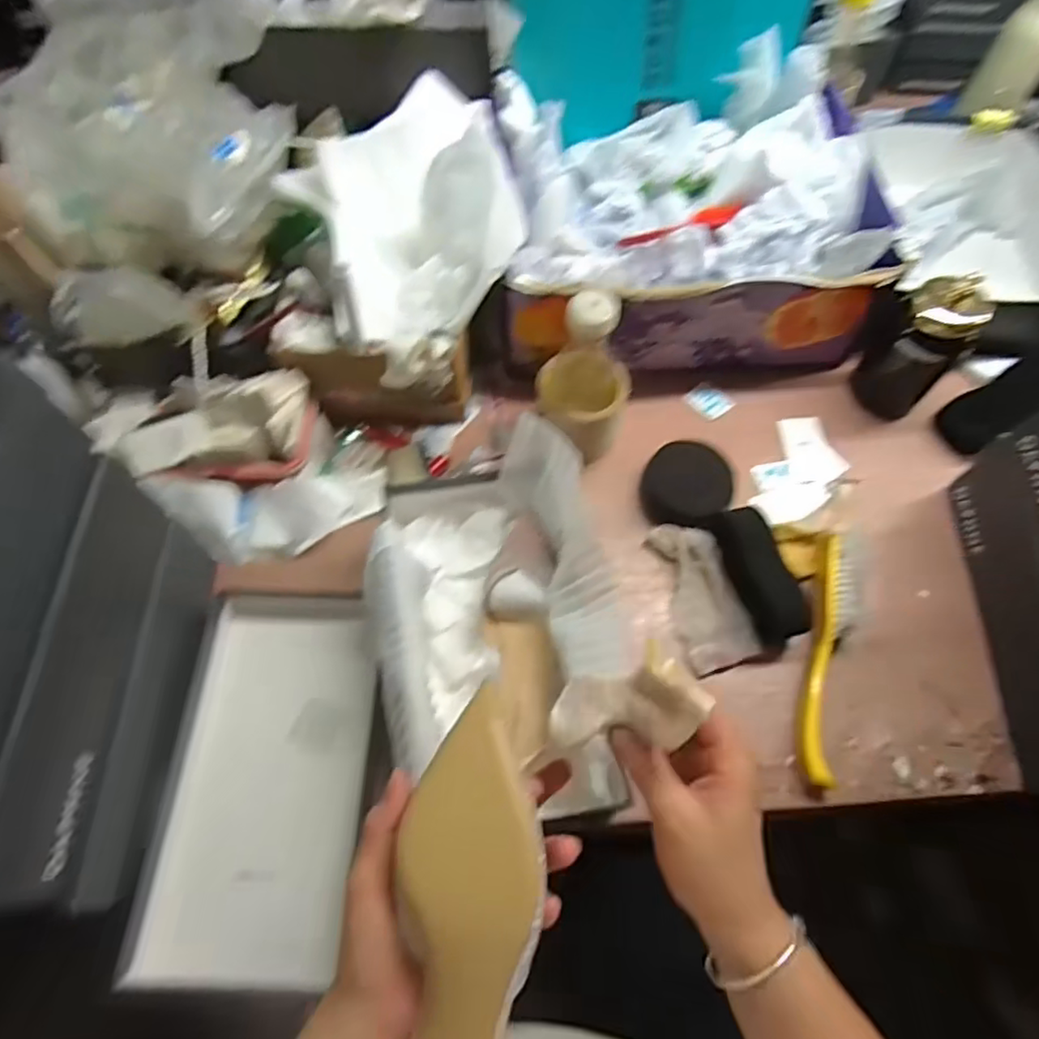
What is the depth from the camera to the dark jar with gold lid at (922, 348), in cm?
63.8
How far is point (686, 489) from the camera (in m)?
0.618
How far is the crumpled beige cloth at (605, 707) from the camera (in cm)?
33.8
